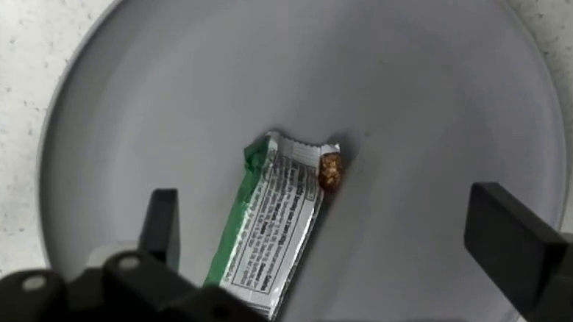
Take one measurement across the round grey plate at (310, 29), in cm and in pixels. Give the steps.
Actual span ≈ 25.7 cm
Edges: (46, 122), (562, 122)
Apparent span = 562 − 46 = 516 px
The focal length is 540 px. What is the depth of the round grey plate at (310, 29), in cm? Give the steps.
Depth = focal length × actual span / apparent span = 540 × 25.7 / 516 = 26.9 cm
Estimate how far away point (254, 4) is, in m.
0.258
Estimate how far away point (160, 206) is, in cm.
14.4
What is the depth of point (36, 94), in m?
0.260
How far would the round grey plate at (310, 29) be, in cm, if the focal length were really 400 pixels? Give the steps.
Depth = focal length × actual span / apparent span = 400 × 25.7 / 516 = 19.9 cm
